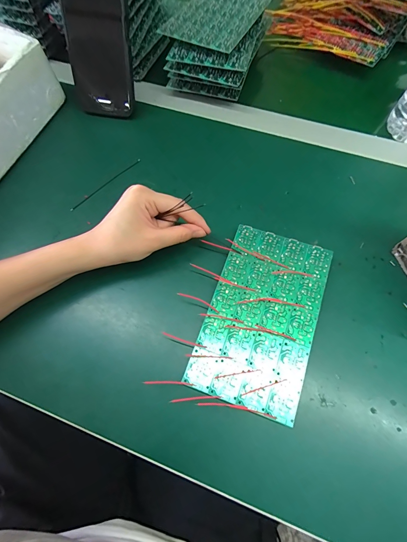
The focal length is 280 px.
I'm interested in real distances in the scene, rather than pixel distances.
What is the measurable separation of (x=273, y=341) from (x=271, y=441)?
8.7 centimetres

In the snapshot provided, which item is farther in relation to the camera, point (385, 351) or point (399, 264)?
point (399, 264)

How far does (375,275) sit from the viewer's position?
0.301 meters

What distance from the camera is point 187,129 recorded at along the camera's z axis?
1.258 feet

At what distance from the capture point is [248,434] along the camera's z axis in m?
0.256

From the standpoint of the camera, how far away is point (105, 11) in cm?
45.8

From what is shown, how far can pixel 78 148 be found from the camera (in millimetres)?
381

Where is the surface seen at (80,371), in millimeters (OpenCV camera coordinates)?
(-125, 102, 288)

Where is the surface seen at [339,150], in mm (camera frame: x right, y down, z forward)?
(179, -159, 373)

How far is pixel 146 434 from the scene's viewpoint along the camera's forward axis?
0.262 metres

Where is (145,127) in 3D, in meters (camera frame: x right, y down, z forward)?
(-0.079, -0.195, 0.384)

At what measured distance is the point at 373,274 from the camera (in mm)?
302

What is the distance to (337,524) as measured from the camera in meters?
0.228

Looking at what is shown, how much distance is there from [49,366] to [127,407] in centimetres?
9.1

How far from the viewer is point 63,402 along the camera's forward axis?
0.273 metres

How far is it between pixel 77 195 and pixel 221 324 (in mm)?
243

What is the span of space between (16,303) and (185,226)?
0.184 metres

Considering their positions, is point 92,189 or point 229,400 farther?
point 92,189

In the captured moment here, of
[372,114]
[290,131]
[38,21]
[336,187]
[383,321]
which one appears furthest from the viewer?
[372,114]

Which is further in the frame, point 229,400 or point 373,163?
point 373,163

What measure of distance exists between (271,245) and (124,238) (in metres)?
0.152

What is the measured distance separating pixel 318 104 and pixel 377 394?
48.2 centimetres

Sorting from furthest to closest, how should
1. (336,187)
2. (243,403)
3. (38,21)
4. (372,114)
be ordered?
(372,114), (38,21), (336,187), (243,403)
